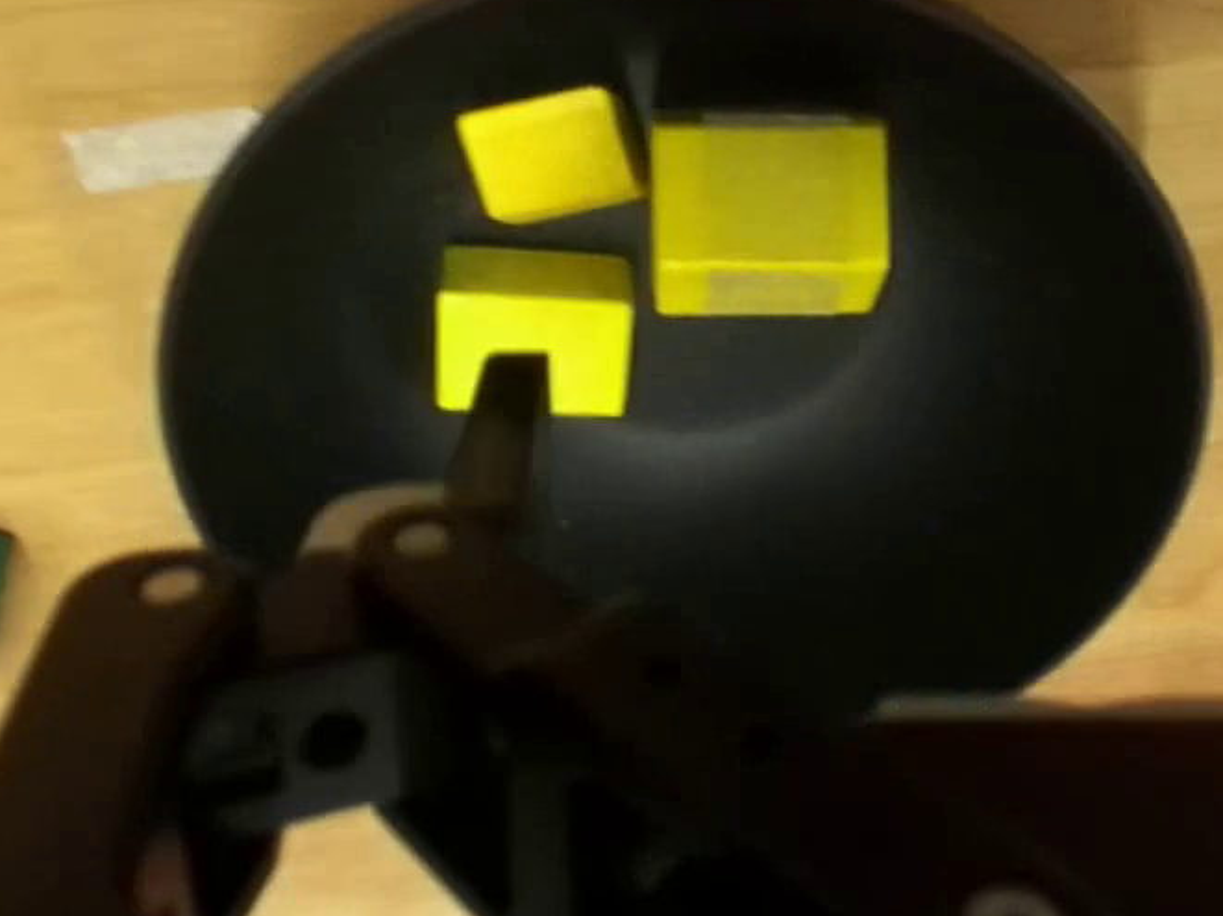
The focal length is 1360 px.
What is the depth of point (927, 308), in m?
0.28
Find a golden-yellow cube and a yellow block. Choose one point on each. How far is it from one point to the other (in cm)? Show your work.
Golden-yellow cube: pixel (766, 187), depth ~ 23.0 cm
Yellow block: pixel (528, 298), depth ~ 25.6 cm
Difference in the image plane ~ 4.7 cm
Depth difference = 25.6 - 23.0 = 2.6 cm
Total distance = sqrt(difference in the image plane**2 + depth difference**2) = sqrt(4.7**2 + 2.6**2) = 5.4 cm
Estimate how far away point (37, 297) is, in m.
0.28
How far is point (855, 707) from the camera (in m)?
0.27
